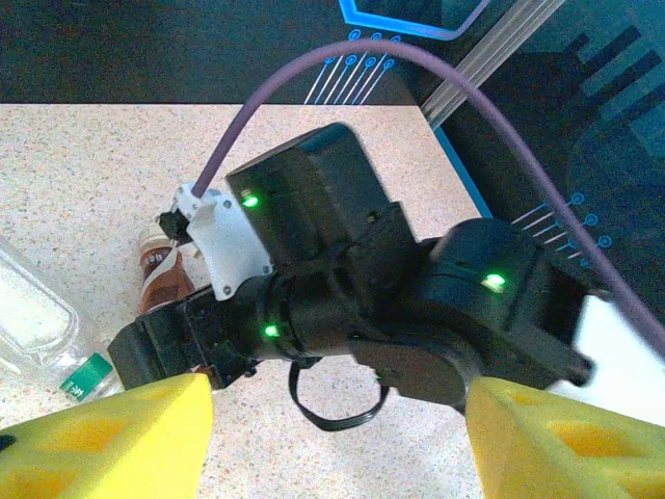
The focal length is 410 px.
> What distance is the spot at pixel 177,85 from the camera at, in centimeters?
roughly 47.1 centimeters
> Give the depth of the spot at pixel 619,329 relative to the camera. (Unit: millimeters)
roughly 166 millimeters
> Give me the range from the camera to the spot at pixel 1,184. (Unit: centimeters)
roughly 36.4 centimeters
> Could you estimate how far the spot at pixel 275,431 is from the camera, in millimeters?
roughly 381 millimeters
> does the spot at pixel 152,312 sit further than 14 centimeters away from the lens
yes
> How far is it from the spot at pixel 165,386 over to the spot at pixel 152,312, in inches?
roughly 6.9 inches
